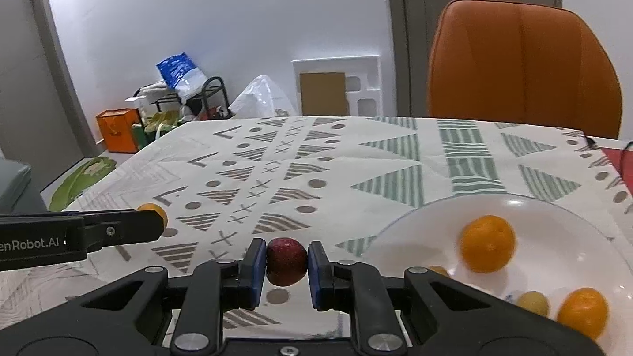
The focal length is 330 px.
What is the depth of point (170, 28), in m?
1.856
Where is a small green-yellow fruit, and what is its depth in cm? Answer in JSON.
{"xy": [534, 303], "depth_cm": 14.7}
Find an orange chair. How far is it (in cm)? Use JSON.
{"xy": [523, 67], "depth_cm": 54.4}
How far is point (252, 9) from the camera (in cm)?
162.4
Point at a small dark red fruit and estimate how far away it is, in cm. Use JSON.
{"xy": [285, 261], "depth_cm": 12.3}
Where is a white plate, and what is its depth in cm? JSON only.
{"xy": [545, 230], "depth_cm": 18.9}
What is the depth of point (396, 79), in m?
1.552
